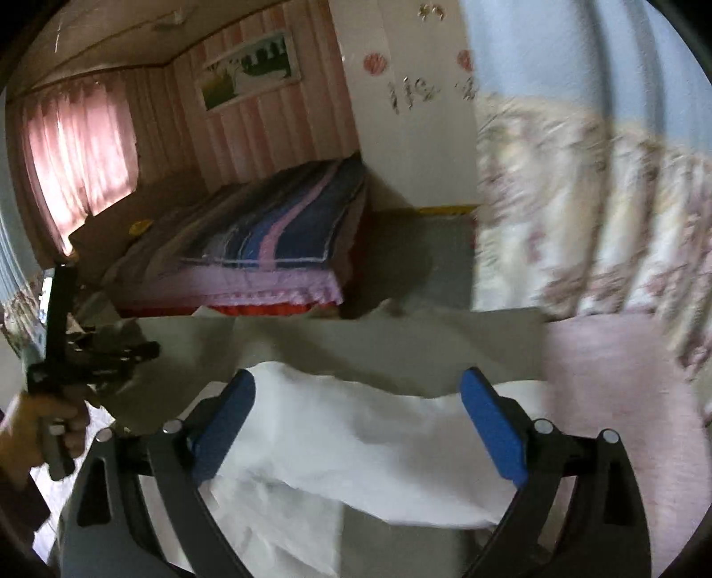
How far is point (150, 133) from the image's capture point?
2053mm

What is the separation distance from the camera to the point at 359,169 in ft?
6.462

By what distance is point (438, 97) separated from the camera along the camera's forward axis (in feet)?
5.519

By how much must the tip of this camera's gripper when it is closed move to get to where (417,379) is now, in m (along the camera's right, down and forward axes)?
(0.050, 0.036, 0.090)

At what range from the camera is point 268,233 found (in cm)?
118.8

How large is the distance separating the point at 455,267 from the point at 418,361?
1.522m

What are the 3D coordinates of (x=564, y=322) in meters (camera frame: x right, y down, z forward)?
(0.230, 0.033, 0.239)

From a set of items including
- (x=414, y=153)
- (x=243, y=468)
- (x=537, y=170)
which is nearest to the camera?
(x=243, y=468)

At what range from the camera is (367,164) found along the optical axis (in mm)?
2145

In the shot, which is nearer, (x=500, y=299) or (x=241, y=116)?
(x=500, y=299)

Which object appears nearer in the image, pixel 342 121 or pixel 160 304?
pixel 160 304

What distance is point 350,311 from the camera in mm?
1454

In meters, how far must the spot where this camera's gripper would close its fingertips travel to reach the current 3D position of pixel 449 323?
0.157

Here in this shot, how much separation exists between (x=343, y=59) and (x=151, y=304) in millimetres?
2325

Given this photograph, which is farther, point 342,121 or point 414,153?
point 342,121

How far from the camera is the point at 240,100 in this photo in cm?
229.9

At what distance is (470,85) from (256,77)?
217.2 cm

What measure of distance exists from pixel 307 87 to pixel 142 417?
3.012 m

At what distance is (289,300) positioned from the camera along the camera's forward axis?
1.254 meters

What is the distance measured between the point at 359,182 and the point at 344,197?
34.8cm

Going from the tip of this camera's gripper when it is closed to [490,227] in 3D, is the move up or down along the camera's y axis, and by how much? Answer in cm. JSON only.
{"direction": "up", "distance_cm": 11.9}

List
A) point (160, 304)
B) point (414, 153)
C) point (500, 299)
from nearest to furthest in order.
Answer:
point (500, 299) < point (160, 304) < point (414, 153)

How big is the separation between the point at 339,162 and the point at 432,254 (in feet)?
4.366

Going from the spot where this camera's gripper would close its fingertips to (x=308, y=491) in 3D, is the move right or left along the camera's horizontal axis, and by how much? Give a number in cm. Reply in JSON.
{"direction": "left", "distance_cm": 3.3}

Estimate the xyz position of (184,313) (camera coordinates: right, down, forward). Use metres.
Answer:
(-1.064, 0.129, 1.440)

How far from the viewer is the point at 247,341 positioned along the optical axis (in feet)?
0.871

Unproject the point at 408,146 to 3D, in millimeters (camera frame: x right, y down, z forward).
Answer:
(421, -1194, 1984)
